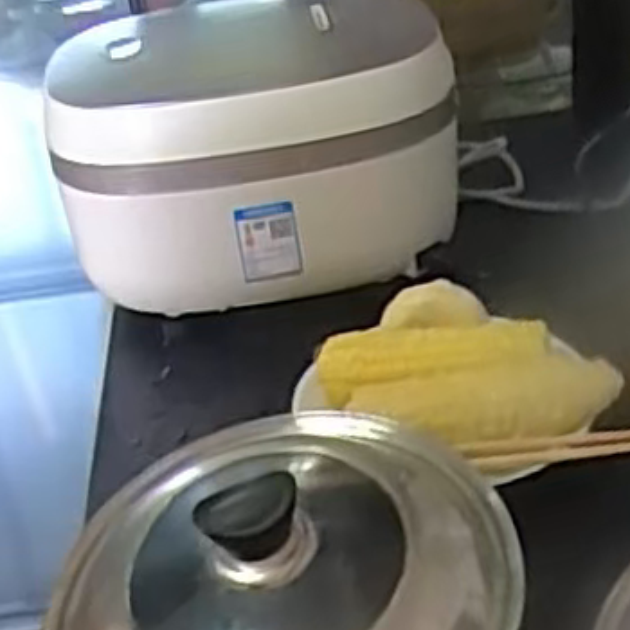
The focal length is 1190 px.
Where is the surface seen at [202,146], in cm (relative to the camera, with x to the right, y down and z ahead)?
(-8.2, -12.2, 85.7)

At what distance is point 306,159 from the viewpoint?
874mm

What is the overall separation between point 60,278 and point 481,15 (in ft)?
2.009

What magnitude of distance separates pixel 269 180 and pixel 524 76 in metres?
1.175

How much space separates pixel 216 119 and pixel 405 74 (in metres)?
0.143

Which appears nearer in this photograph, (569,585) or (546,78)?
(569,585)

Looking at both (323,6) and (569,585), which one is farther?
(323,6)

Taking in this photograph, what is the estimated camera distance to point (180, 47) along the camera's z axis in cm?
100.2

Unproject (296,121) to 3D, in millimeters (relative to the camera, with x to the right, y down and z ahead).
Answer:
(-14, -141, 862)

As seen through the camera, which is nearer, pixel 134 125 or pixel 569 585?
pixel 569 585

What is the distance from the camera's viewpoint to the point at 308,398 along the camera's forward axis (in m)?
0.788

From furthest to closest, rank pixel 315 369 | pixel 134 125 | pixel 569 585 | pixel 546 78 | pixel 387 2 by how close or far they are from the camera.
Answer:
pixel 546 78, pixel 387 2, pixel 134 125, pixel 315 369, pixel 569 585

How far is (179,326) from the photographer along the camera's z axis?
0.966 meters

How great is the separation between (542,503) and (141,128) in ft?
1.312

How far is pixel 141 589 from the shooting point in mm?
709

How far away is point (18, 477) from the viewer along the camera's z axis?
1.982 metres

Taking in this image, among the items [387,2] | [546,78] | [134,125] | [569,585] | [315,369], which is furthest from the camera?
[546,78]

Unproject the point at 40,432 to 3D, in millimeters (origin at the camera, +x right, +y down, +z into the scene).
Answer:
(-465, 199, 2000)

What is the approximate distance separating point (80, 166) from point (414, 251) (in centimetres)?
26.7

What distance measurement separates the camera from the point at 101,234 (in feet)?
3.007

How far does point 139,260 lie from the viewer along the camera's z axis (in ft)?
3.047

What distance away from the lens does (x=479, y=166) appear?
3.542ft

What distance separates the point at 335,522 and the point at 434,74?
347 mm
